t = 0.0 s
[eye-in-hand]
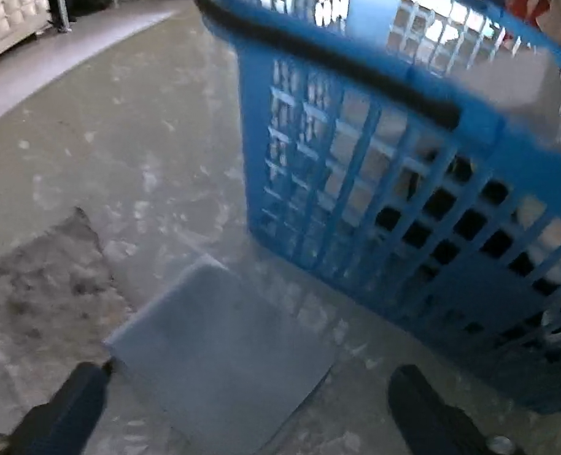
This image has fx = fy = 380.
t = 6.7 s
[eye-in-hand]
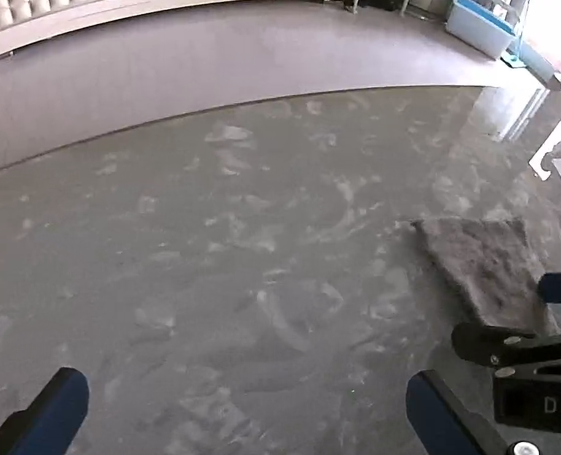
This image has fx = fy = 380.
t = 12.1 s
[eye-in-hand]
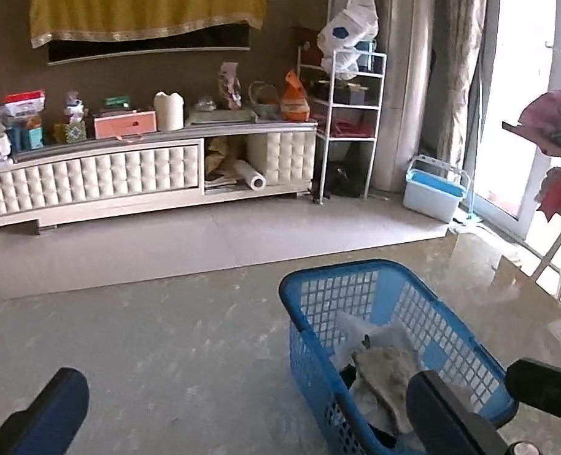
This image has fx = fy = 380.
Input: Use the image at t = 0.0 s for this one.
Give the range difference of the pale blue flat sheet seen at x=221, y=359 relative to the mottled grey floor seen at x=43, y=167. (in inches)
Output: -2.1 inches
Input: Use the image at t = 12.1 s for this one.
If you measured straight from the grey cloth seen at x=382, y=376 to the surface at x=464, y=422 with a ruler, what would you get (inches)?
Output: 11.5 inches
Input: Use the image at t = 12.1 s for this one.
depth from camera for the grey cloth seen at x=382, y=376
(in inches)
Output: 13.5 inches
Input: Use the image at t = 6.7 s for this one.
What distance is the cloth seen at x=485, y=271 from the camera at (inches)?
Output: 7.2 inches
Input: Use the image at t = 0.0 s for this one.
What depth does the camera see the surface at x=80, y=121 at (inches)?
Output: 9.5 inches
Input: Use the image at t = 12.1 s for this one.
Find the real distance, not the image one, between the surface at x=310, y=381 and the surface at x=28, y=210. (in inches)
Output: 60.1 inches
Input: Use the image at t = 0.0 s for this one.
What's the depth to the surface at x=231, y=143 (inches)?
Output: 9.7 inches
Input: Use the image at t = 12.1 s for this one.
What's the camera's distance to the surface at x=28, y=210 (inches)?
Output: 54.0 inches
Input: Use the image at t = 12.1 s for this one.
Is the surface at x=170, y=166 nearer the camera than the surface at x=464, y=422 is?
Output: No
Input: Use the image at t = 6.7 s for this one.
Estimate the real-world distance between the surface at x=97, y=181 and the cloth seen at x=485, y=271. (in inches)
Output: 8.4 inches
